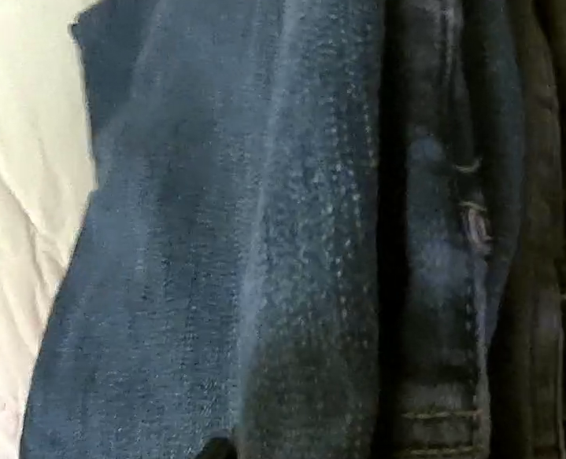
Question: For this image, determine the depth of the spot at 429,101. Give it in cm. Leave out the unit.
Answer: 9.9

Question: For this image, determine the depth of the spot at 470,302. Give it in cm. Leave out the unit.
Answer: 9.8

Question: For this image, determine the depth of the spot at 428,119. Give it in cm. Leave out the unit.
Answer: 9.9

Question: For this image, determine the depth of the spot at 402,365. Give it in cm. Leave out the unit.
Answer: 10.0

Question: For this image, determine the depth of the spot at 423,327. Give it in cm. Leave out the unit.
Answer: 9.9

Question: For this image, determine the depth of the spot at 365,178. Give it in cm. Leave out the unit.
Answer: 9.7

